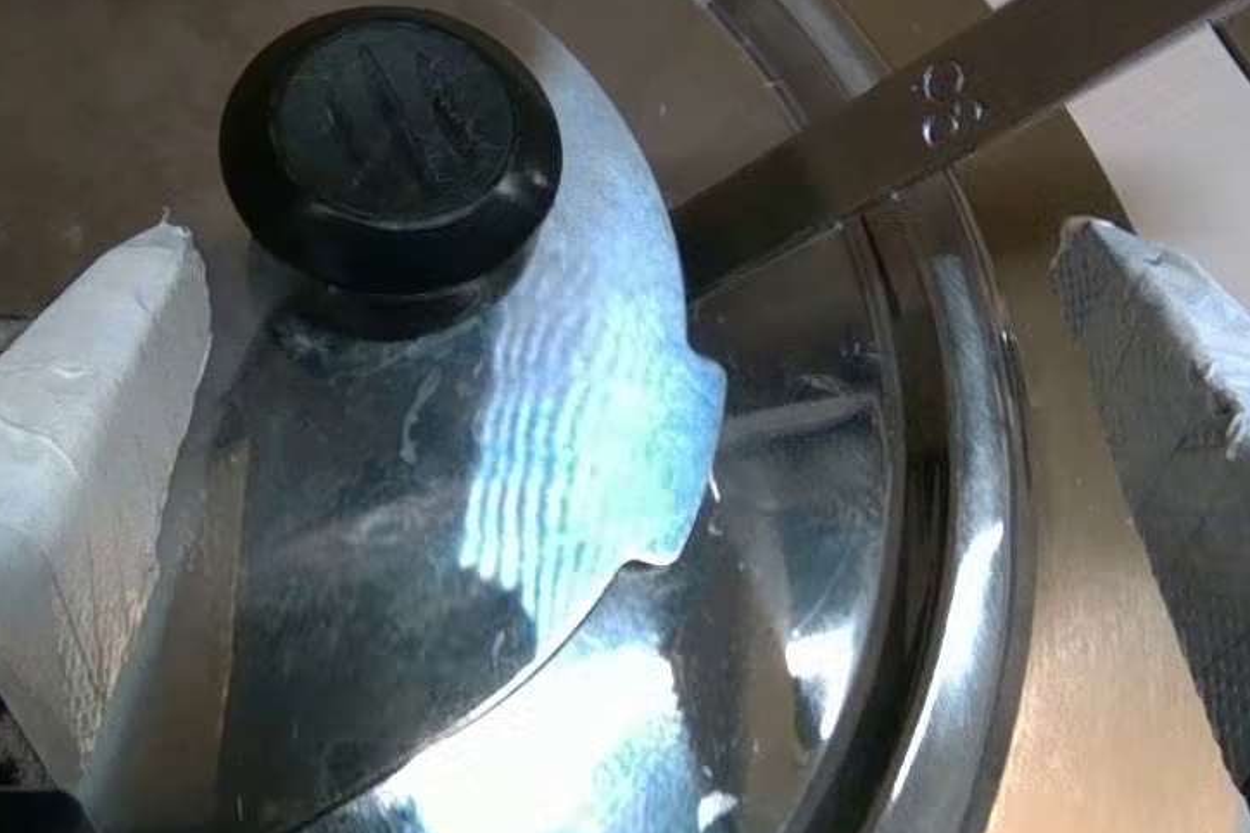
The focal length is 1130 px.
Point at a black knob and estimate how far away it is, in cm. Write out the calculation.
Pixel: (385, 121)
Endpoints: (281, 261), (513, 57)
Size in pixels = sqrt((513 - 281)**2 + (261 - 57)**2) = 309 px
Real size ~ 4.3 cm
Distance from the camera = focal length * real size / size in pixels = 1130 * 4.3 / 309 = 15.7 cm
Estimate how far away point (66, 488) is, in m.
0.089
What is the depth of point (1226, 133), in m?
0.221
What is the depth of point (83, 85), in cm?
17.6
